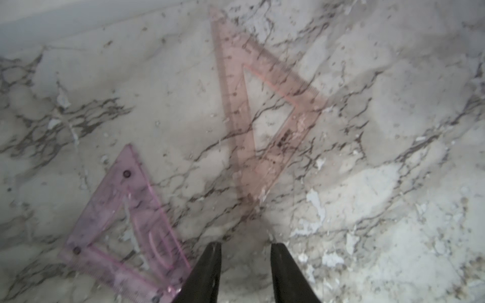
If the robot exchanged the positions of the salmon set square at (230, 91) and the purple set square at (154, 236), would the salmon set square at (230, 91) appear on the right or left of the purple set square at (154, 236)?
Left.
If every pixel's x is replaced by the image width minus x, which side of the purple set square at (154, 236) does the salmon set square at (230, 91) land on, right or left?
Left.
